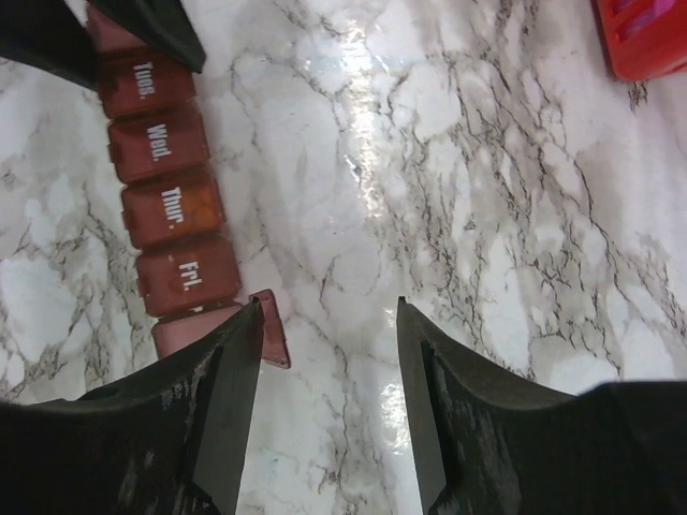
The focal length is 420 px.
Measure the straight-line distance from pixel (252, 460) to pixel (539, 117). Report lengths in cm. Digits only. 25.2
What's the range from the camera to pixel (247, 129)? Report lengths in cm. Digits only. 23.6
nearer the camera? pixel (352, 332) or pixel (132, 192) pixel (132, 192)
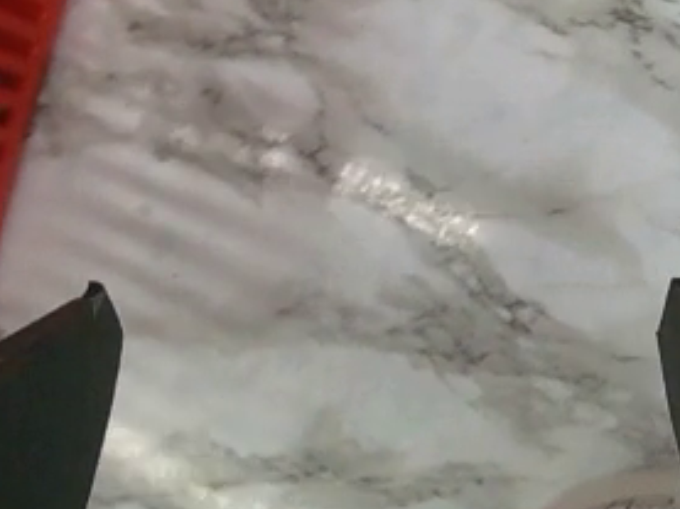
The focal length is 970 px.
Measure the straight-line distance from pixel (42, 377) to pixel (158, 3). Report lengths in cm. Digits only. 27.8
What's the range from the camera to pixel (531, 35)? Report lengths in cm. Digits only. 33.1
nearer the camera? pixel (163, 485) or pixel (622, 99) pixel (622, 99)
